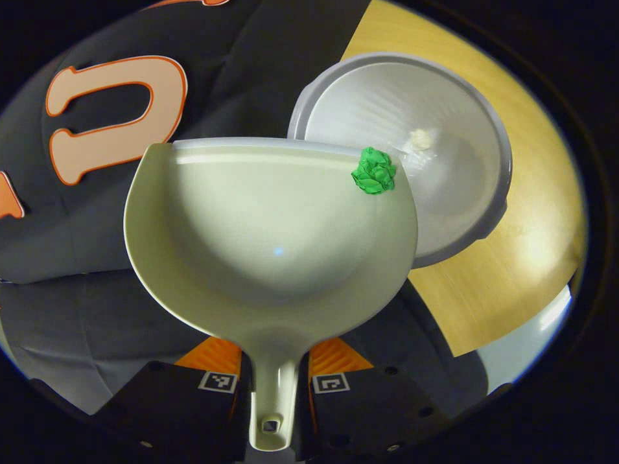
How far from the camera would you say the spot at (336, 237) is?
approximately 15.4cm

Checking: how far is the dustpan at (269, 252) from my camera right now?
approximately 14.4cm

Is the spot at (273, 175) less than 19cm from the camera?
yes

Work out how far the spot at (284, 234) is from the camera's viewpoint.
approximately 14.7cm

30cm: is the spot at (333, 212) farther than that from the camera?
no

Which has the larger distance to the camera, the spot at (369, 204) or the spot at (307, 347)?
the spot at (369, 204)

